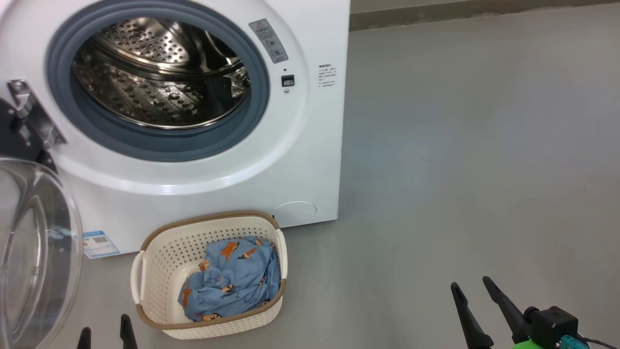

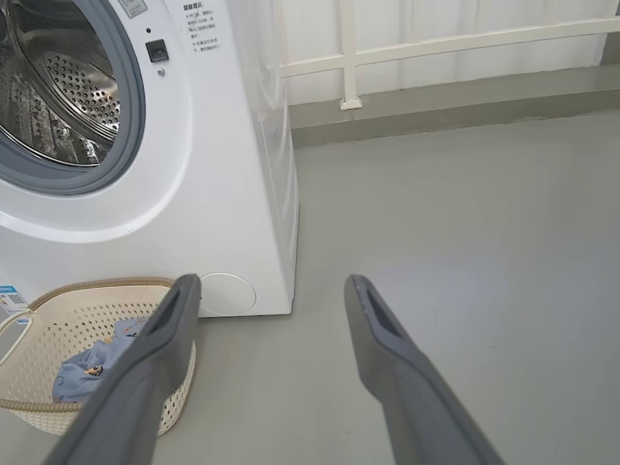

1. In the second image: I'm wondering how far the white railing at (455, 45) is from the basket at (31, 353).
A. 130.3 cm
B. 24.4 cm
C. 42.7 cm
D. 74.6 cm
A
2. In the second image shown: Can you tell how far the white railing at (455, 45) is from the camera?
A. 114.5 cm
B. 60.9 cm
A
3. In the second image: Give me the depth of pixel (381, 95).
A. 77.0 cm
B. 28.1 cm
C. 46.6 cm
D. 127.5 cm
D
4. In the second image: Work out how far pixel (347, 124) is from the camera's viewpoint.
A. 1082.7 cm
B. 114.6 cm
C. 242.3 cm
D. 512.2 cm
B
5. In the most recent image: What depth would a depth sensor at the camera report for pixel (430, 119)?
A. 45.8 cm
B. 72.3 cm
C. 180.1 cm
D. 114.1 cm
D
